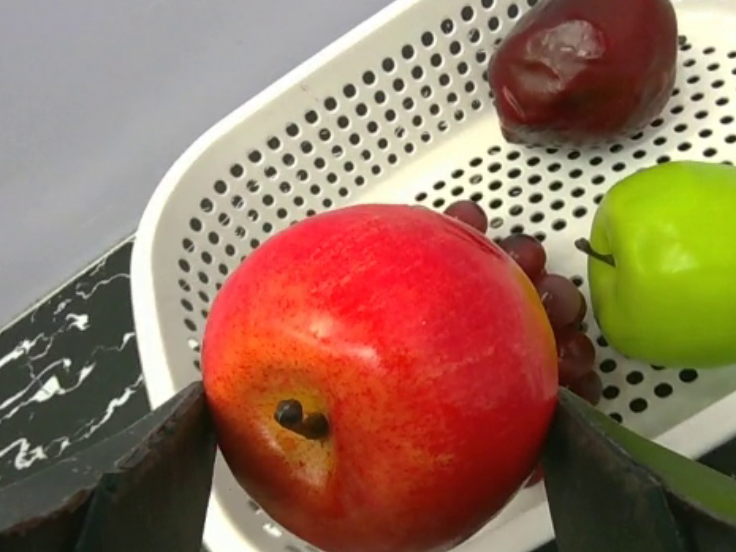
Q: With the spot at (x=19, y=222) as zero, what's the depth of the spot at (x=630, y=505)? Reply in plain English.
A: Approximately -374 millimeters.
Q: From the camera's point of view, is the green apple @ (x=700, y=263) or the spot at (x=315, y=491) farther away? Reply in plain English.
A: That would be the green apple @ (x=700, y=263).
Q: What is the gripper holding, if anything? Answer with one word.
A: Apple
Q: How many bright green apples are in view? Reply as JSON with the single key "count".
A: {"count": 1}
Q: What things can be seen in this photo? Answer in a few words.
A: Apples, grapes, a dark red fruit, a white basket, gripper fingers
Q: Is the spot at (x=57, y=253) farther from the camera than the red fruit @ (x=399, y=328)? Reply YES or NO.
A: YES
